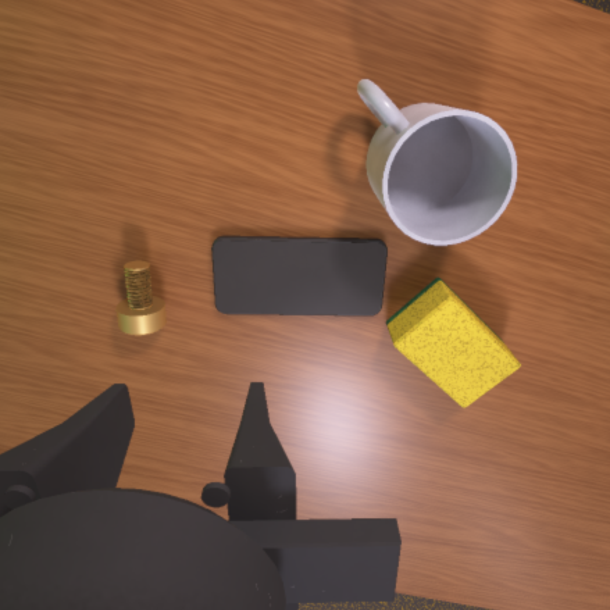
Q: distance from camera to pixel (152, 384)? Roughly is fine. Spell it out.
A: Forty-four centimetres
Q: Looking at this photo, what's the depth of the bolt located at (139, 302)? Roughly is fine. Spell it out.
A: Thirty-eight centimetres
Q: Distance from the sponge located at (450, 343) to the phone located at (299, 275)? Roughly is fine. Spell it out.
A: Thirteen centimetres
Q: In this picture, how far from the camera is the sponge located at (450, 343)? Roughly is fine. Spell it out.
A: Thirty-eight centimetres
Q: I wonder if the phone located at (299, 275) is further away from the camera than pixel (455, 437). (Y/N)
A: N
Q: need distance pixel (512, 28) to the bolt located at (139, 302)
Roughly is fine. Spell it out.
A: Thirty-four centimetres
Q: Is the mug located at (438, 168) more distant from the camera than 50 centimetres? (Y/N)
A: N
